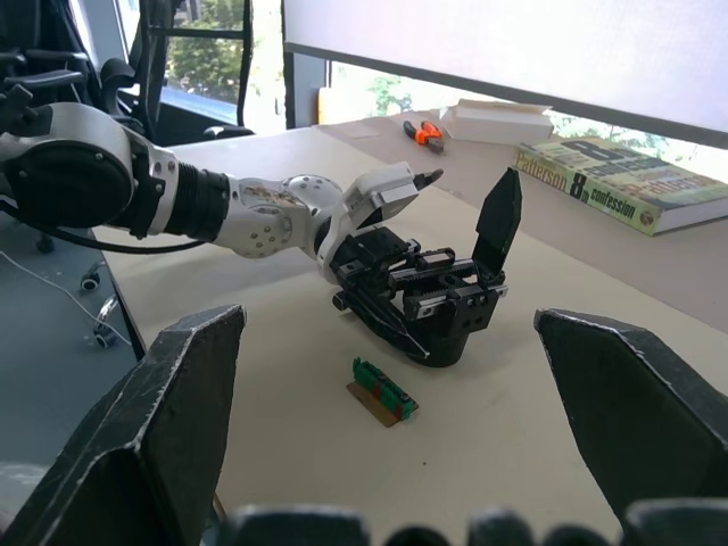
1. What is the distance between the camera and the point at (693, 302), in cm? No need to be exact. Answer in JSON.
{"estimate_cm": 41}
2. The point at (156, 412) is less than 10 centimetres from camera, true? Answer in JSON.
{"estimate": true}
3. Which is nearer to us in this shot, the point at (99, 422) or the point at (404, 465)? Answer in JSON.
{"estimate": "point at (99, 422)"}
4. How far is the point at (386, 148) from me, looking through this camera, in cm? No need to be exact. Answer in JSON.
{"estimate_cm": 74}
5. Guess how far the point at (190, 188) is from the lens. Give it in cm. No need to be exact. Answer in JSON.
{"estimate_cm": 32}
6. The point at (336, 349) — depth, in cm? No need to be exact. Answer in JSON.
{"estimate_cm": 33}
